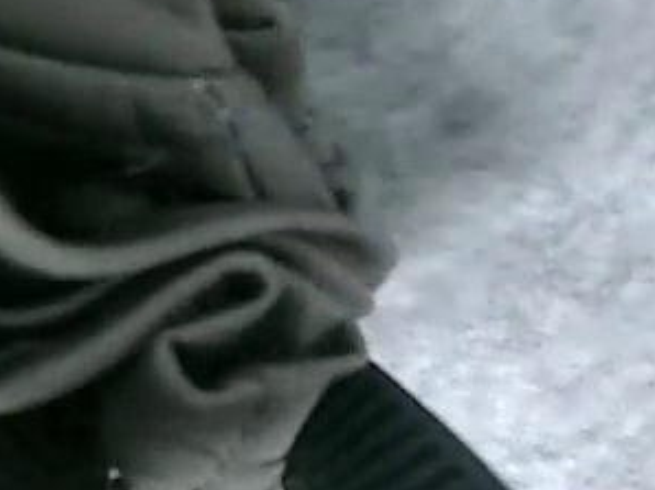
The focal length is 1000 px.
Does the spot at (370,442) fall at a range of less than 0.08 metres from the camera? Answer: No
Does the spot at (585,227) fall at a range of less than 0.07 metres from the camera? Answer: No
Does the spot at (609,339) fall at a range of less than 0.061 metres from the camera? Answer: No
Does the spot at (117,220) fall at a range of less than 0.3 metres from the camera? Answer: Yes
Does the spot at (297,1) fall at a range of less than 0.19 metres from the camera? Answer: Yes
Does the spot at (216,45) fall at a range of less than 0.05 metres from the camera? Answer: No
